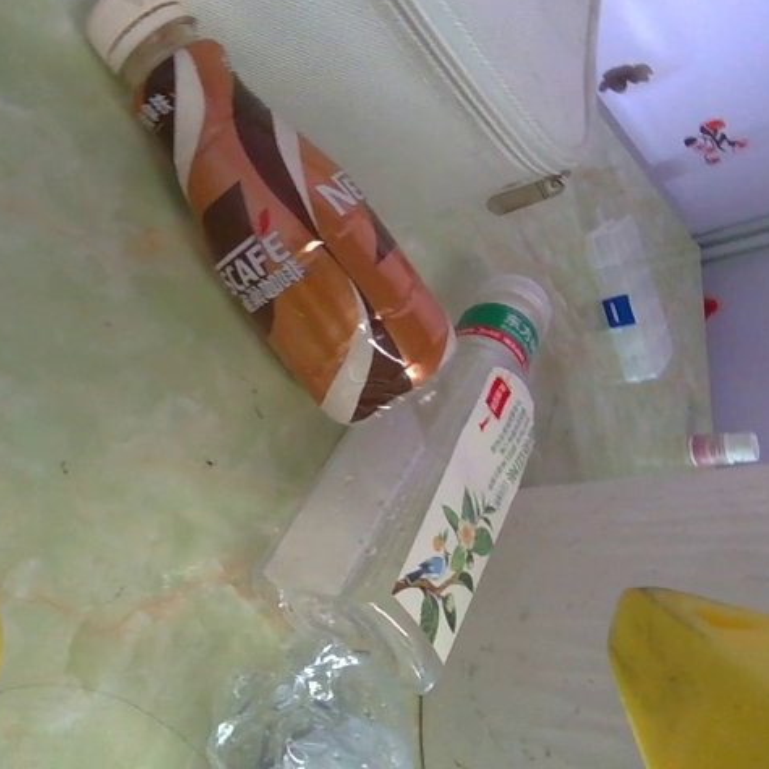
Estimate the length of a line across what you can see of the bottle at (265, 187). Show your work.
Actual span ~ 4.7 cm
Opposite edges: (204, 233), (316, 149)
Apparent span = sqrt((316 - 204)**2 + (233 - 149)**2) = 140 px
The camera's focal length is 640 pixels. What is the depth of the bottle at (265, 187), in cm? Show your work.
Depth = focal length * actual span / apparent span = 640 * 4.7 / 140 = 21.5 cm
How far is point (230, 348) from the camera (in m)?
0.24
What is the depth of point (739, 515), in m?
0.24
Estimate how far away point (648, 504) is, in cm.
27.1
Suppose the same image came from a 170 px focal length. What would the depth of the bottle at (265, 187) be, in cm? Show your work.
Depth = focal length * actual span / apparent span = 170 * 4.7 / 140 = 5.7 cm
